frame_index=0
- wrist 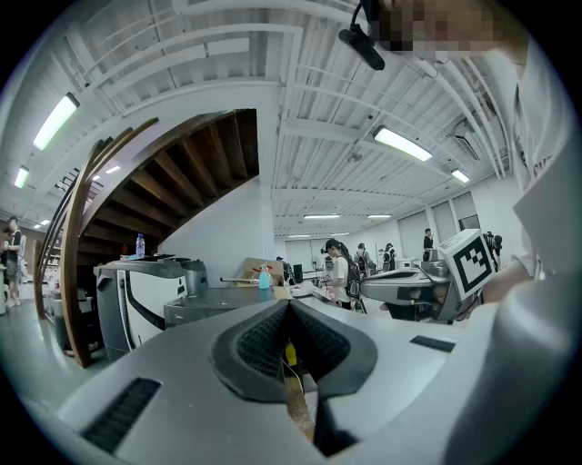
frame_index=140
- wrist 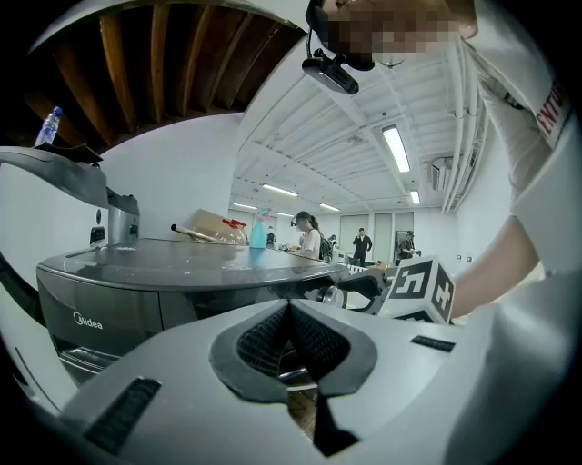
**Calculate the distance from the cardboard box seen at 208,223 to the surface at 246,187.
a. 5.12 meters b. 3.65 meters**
b. 3.65 meters

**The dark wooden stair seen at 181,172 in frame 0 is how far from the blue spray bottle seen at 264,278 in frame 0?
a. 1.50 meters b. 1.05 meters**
a. 1.50 meters

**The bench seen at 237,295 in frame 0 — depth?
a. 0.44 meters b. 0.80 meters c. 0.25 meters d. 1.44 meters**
b. 0.80 meters

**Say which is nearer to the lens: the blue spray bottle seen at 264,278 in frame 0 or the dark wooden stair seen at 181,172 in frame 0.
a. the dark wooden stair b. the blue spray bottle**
b. the blue spray bottle

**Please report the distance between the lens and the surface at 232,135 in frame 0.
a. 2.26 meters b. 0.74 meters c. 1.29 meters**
c. 1.29 meters

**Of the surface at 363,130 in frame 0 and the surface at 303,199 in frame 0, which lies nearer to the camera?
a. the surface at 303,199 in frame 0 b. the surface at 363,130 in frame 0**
b. the surface at 363,130 in frame 0

